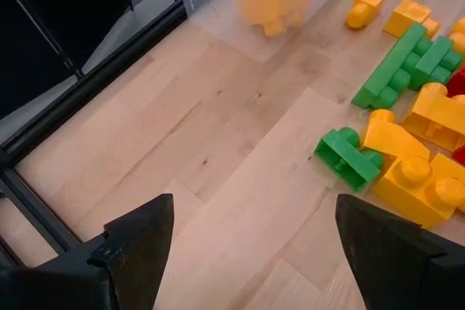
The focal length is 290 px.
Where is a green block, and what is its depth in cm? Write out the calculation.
Pixel: (356, 165)
Edges: (327, 134), (374, 179)
Span in pixels = sqrt((374 - 327)^2 + (179 - 134)^2) = 65 px
True span: about 6.2 cm
Depth = focal length * true span / span in pixels = 290 * 6.2 / 65 = 27.7 cm
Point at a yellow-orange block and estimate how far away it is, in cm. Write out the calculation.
Pixel: (443, 119)
Edges: (433, 142), (453, 96)
Span in pixels = sqrt((453 - 433)^2 + (142 - 96)^2) = 50 px
True span: about 5.2 cm
Depth = focal length * true span / span in pixels = 290 * 5.2 / 50 = 30.2 cm
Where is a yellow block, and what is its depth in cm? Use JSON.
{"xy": [423, 187], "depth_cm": 26.0}
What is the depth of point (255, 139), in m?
0.335
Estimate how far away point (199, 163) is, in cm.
32.7
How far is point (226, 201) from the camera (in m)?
0.306
